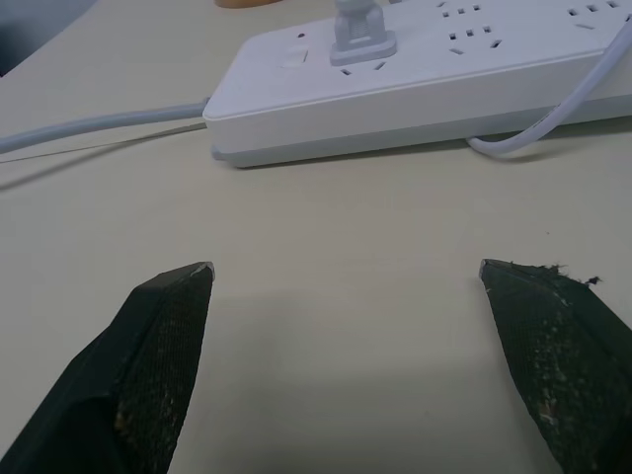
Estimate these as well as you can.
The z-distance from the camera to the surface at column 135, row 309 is 6.9 cm.
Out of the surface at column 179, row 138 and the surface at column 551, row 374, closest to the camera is the surface at column 551, row 374.
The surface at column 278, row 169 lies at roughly 18.1 cm from the camera.
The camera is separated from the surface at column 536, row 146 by 15.1 cm.
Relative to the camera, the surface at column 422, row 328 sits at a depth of 10.6 cm.
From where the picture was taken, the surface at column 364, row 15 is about 15.1 cm away.
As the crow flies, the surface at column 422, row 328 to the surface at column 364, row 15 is 12.1 cm.
